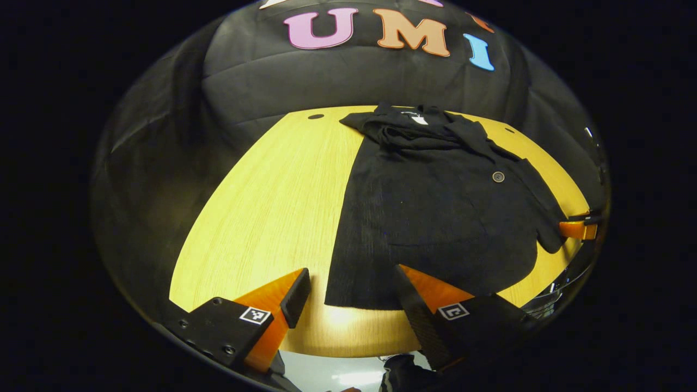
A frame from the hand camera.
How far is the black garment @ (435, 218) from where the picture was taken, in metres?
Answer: The black garment @ (435, 218) sits about 0.166 metres away.
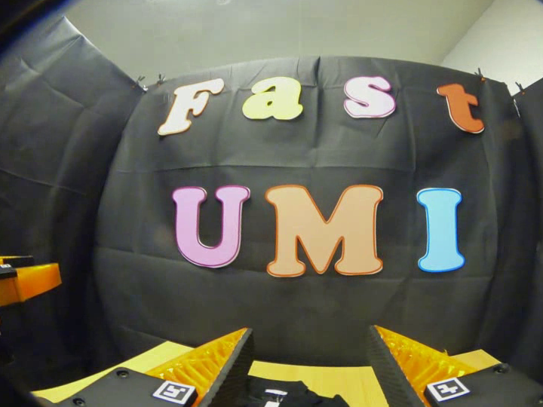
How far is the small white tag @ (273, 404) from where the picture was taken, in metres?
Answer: The small white tag @ (273, 404) sits about 0.384 metres away.
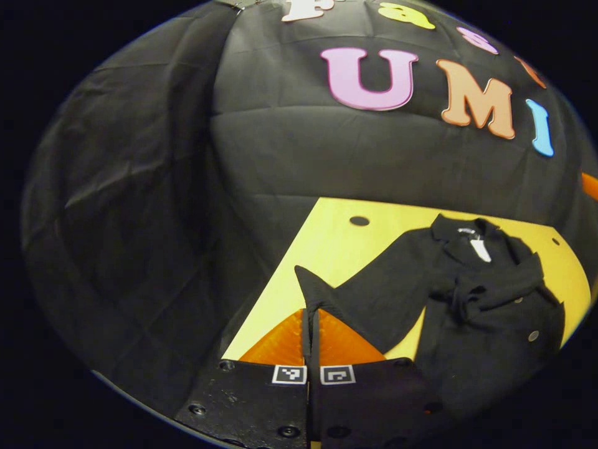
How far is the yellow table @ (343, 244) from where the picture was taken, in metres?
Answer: The yellow table @ (343, 244) sits about 0.399 metres away.
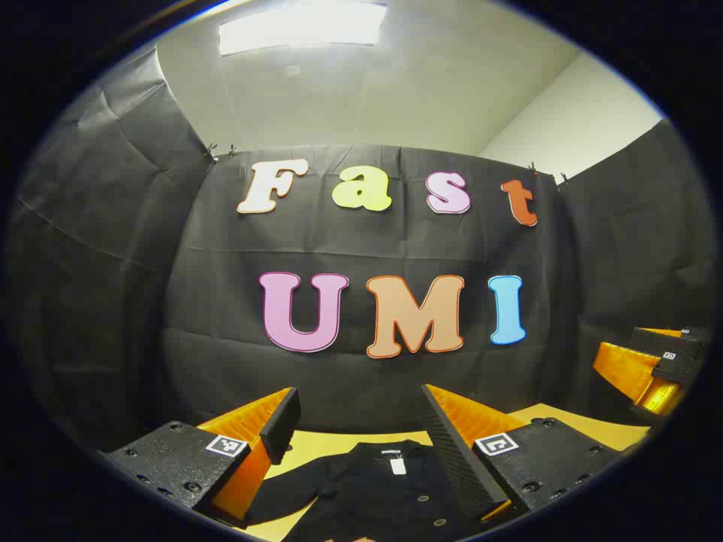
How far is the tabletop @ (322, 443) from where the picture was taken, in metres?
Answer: The tabletop @ (322, 443) sits about 0.529 metres away.
